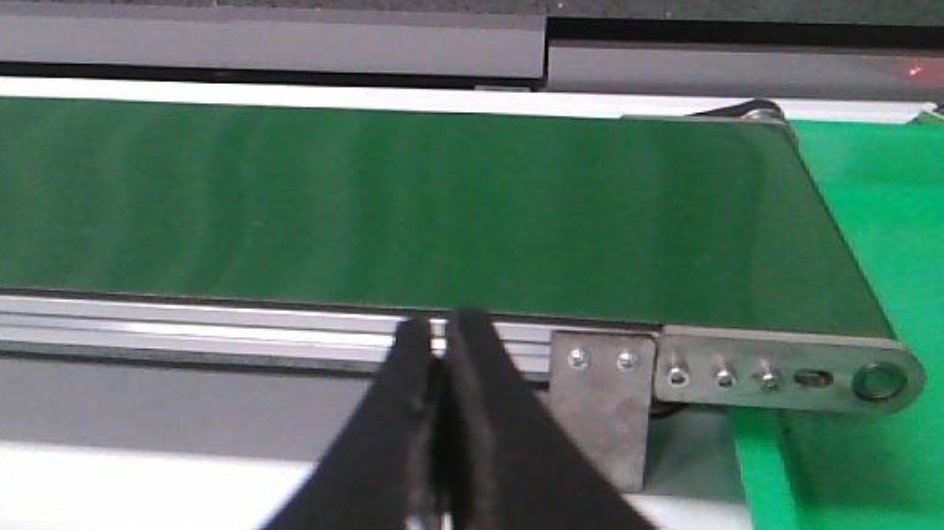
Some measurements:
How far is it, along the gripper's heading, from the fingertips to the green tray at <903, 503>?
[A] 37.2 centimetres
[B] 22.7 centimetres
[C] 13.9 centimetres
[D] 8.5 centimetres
[C]
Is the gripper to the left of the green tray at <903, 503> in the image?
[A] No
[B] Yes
[B]
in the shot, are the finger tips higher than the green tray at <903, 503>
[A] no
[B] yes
[B]
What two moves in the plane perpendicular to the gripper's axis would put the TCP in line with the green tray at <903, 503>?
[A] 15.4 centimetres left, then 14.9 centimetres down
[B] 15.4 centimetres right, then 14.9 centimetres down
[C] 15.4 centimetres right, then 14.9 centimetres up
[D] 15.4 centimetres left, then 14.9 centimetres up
[B]
